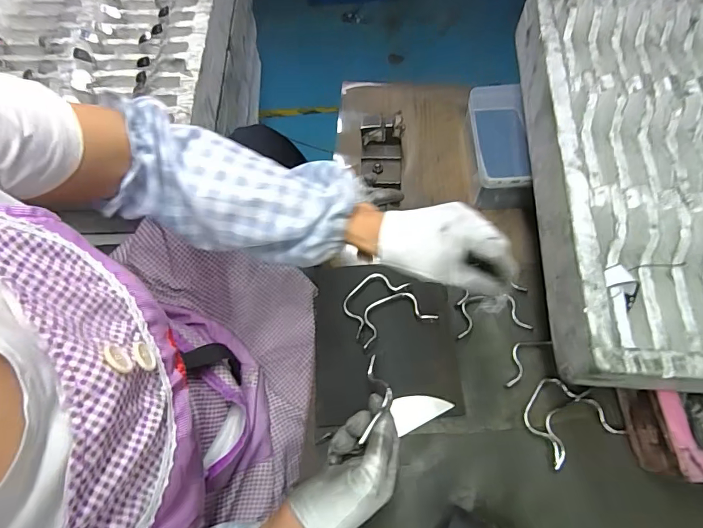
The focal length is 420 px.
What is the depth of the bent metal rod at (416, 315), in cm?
54.2
